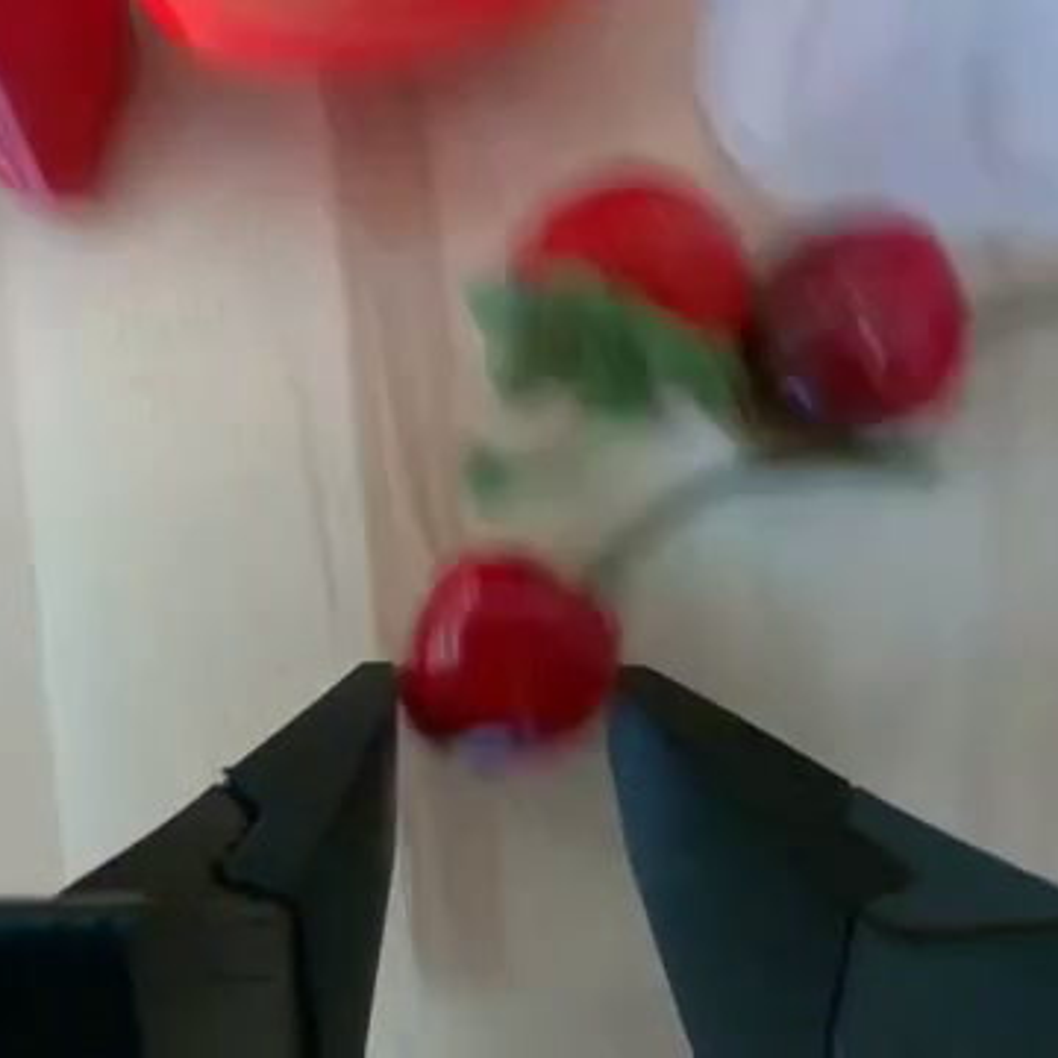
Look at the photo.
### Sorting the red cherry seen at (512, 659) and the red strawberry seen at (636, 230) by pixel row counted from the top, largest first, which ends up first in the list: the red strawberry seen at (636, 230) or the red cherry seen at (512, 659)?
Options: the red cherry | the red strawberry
the red cherry

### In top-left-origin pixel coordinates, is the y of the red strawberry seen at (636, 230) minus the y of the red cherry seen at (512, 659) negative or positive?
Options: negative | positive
negative

